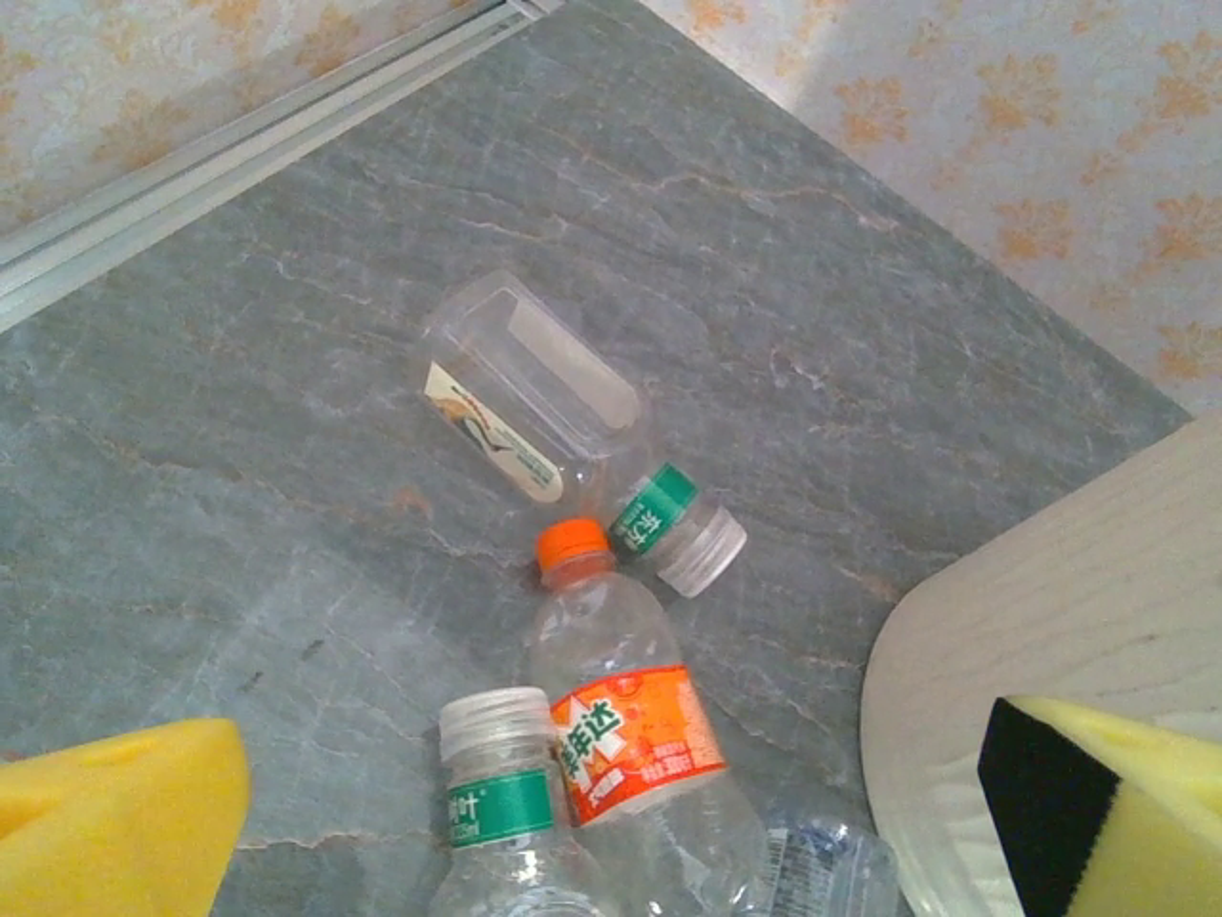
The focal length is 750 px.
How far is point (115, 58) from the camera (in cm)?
36.5
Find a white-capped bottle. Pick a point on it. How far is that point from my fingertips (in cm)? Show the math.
Where the fingertips would meet: pixel (611, 738), depth ≈ 9.4 cm
White-capped bottle: pixel (510, 377), depth ≈ 31.3 cm
Ahead = object depth - fingertip depth = 31.3 - 9.4 = 21.9 cm
Right of the fingertips ≈ -3.9 cm
Down from the fingertips ≈ -6.9 cm
Straight-line distance = √(ahead² + right² + down²) = √(21.9² + (-3.9)² + (-6.9)²) = 23.3 cm
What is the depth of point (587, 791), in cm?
26.2
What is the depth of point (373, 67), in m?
0.484
